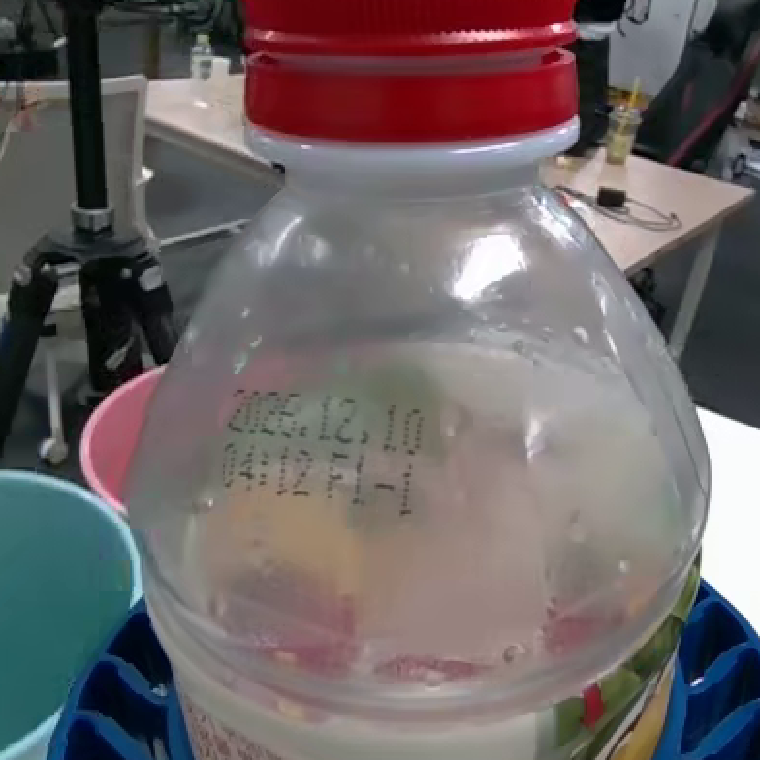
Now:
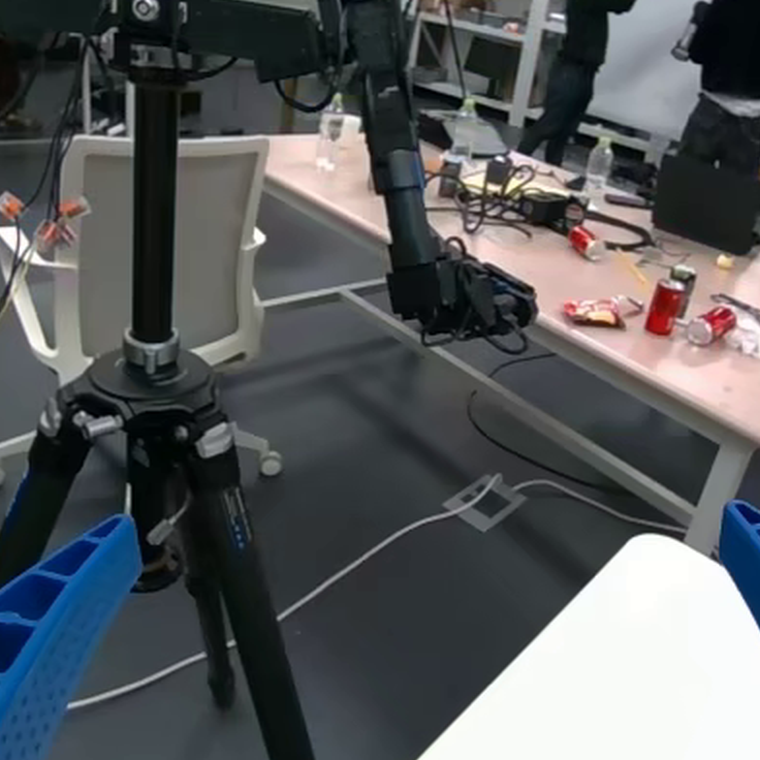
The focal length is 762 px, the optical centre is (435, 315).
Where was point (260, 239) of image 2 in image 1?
[148, 175]
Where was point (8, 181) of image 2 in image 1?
out of view
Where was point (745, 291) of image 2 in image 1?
[580, 183]
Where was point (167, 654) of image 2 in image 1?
hidden
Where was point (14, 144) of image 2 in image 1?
out of view
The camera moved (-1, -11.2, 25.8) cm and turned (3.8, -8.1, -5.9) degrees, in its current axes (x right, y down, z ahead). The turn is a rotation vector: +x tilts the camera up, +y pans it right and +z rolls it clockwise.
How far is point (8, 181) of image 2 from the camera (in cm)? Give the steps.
In image 1: out of view, so can't triangulate
Estimated depth: about 381.9 cm
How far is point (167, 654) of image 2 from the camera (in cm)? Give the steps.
In image 1: hidden, so can't triangulate
Estimated depth: about 148.1 cm
